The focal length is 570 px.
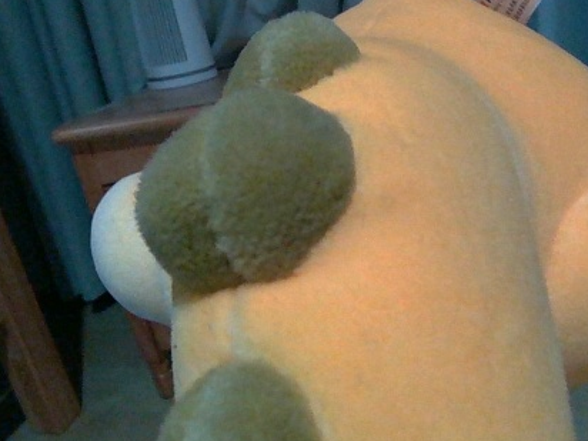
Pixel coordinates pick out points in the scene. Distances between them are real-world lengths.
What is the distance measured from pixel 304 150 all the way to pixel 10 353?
100.2cm

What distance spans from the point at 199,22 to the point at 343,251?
3.162 feet

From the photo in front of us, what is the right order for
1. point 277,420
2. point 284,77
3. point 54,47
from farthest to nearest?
1. point 54,47
2. point 284,77
3. point 277,420

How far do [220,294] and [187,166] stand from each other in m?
0.016

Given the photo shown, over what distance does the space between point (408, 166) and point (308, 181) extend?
0.65 inches

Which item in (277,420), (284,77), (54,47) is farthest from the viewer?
(54,47)

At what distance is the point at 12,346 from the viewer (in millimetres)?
921

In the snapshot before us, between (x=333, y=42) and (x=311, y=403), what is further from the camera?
(x=333, y=42)

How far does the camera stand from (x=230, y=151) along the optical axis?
0.064 m

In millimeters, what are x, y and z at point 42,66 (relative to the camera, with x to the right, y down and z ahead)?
(-516, -316, 1177)

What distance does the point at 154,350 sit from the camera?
101.5cm

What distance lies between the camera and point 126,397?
3.479ft

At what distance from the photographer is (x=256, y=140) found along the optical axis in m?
0.064

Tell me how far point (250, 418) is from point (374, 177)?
32 millimetres

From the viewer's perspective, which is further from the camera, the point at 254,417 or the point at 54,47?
the point at 54,47

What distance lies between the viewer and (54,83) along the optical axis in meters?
1.173

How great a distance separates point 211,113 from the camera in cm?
7.2

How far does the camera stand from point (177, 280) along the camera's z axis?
7.2 cm

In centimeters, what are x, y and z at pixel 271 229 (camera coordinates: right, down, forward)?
(-0.2, 0.1, 6.3)

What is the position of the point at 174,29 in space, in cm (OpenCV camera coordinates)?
(-19.5, -31.4, 93.5)

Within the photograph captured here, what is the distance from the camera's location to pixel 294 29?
0.091 m

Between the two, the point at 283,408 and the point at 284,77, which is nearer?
the point at 283,408
